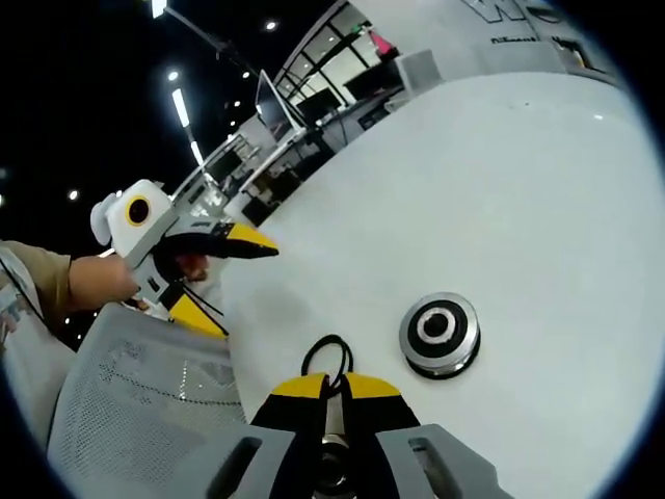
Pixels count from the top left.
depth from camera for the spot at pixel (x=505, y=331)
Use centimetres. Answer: 8.6 cm.
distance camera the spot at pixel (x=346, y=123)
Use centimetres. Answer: 158.3 cm.
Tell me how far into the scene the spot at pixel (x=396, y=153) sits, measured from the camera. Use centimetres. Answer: 32.8 cm.
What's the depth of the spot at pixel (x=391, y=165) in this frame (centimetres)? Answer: 30.2 cm.
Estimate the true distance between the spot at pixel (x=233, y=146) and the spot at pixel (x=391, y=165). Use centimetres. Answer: 450.8 cm.
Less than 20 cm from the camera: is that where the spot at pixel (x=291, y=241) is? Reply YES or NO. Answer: NO.
